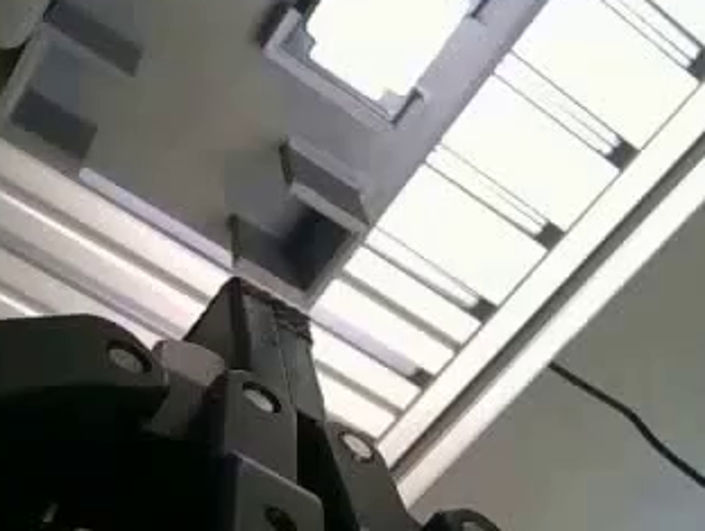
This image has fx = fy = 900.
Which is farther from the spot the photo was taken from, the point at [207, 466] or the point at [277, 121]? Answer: the point at [277, 121]
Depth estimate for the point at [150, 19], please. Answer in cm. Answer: 31 centimeters
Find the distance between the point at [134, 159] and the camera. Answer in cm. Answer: 33 centimeters
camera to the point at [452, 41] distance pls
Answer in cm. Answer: 33 centimeters
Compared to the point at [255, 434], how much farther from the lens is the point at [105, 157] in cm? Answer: 22 centimeters
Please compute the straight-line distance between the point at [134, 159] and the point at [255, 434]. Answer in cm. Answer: 24 centimeters
